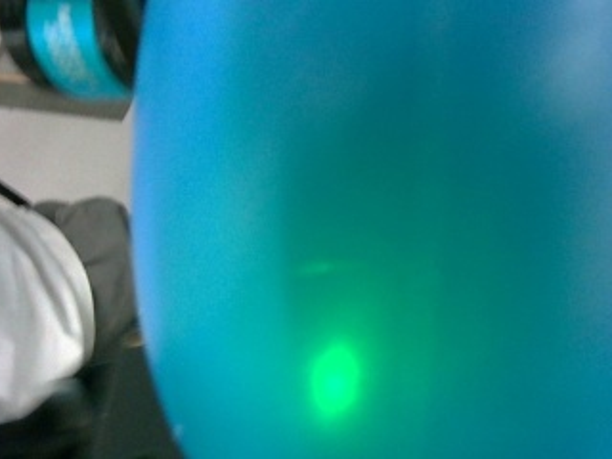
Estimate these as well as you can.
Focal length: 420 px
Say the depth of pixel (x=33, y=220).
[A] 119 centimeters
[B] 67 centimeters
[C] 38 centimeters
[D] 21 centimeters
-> C
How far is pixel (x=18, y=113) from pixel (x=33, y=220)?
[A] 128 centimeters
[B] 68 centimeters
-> A
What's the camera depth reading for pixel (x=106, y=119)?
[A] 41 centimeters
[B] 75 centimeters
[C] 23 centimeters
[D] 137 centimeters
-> D
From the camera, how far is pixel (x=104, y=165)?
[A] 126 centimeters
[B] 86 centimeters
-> A
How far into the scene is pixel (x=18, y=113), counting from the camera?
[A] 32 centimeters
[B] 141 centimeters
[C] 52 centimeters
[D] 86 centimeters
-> B
